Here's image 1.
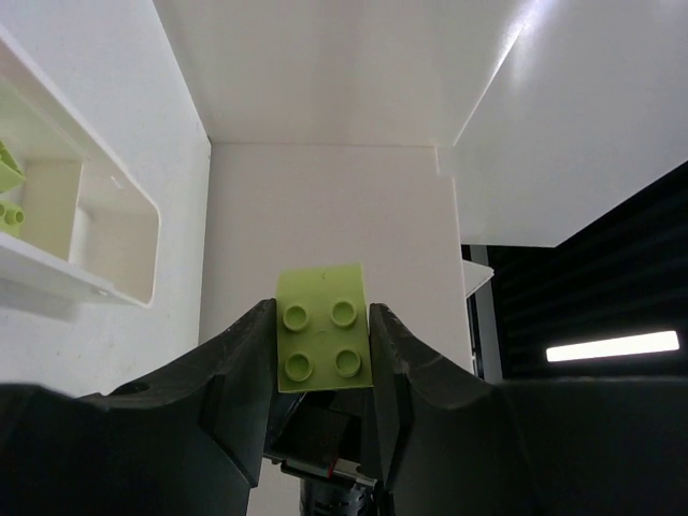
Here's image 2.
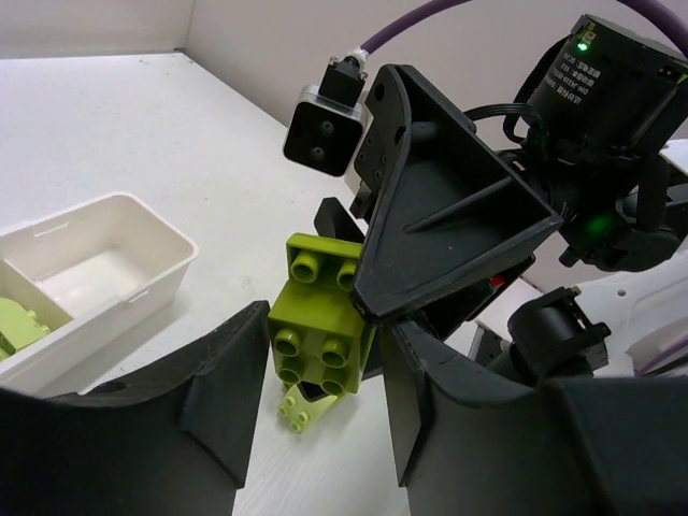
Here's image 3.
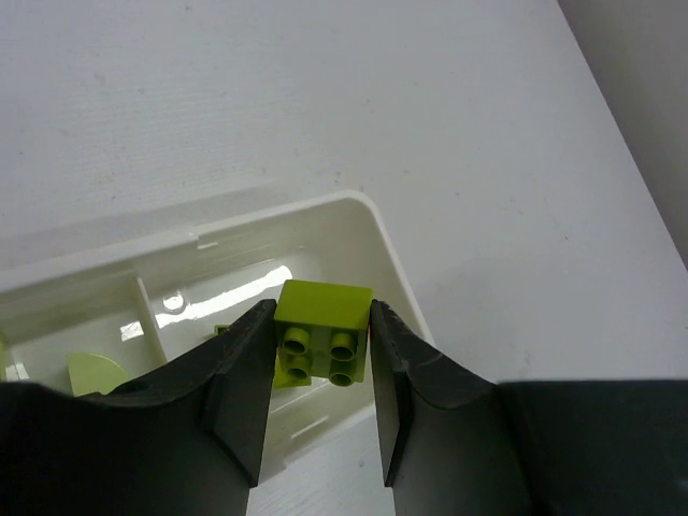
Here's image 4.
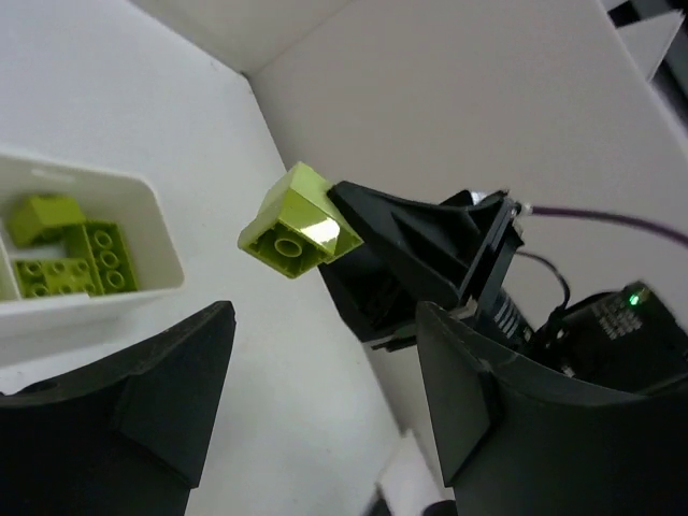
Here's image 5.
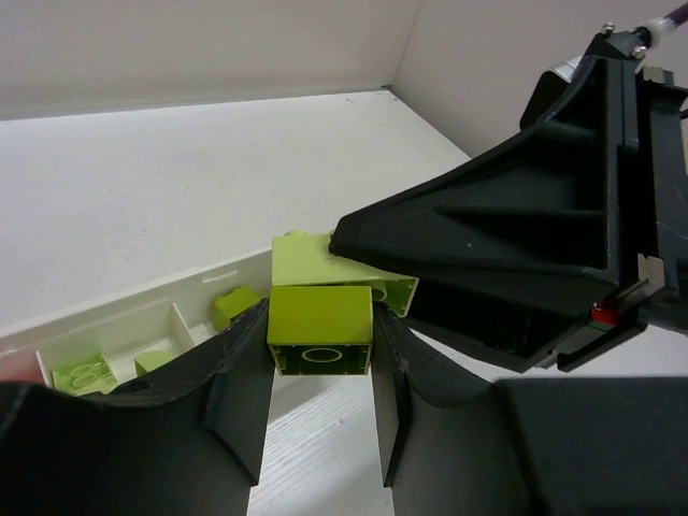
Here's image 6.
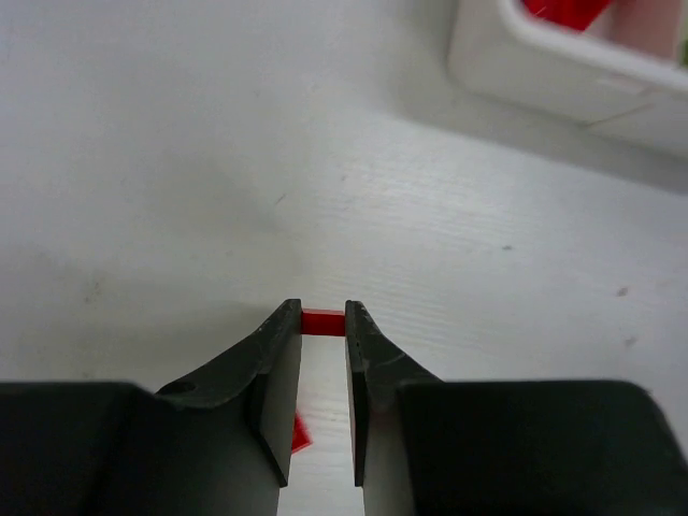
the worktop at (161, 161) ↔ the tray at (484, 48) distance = 133 mm
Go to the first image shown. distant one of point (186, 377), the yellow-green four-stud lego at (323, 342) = the yellow-green four-stud lego at (323, 342)
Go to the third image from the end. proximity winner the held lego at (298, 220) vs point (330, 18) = the held lego at (298, 220)
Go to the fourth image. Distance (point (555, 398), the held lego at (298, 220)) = 140 mm
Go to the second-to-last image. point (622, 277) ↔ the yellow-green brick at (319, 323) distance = 91 mm
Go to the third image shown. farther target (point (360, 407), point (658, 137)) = point (658, 137)
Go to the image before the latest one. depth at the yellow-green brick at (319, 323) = 127 mm
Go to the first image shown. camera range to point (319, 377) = 140 mm
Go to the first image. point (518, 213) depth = 1354 mm
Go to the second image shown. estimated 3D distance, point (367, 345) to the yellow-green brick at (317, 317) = 22 mm
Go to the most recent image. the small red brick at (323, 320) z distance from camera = 143 mm
